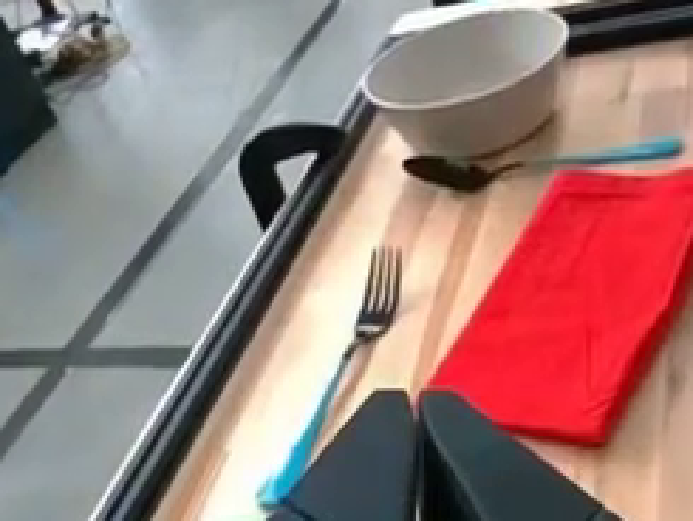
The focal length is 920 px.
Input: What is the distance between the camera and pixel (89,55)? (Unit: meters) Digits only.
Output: 4.538
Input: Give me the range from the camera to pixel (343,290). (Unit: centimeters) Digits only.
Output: 64.1
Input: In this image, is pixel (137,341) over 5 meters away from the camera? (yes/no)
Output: no
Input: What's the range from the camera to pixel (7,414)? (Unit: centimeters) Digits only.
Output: 224.1
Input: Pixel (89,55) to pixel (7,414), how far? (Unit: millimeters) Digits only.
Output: 2721
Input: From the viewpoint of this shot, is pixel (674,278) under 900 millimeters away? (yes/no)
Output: yes
